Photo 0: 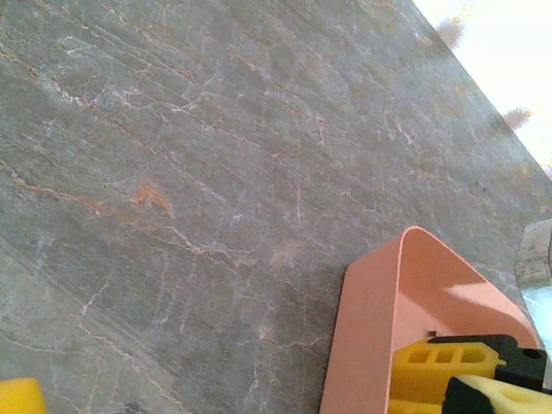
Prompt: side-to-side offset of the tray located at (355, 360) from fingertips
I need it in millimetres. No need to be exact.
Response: 52 right

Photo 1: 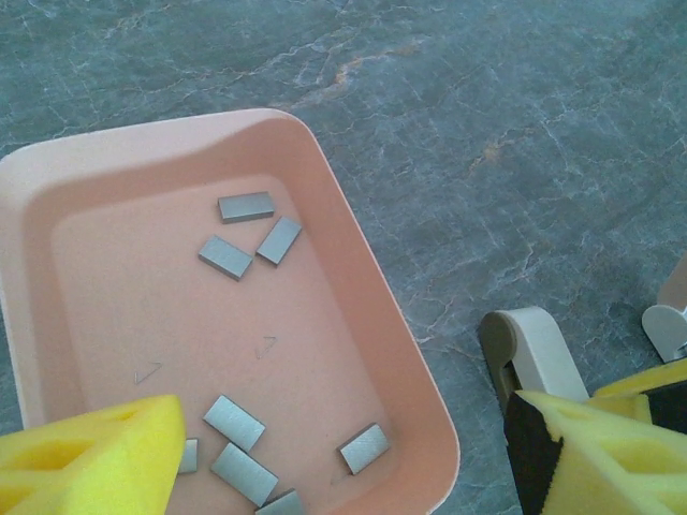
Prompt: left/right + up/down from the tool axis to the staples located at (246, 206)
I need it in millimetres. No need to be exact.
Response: 50 left, then 2 up

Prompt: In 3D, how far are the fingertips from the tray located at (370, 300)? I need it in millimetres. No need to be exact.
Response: 94

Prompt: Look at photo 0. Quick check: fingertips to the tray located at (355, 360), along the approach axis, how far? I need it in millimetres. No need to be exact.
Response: 75

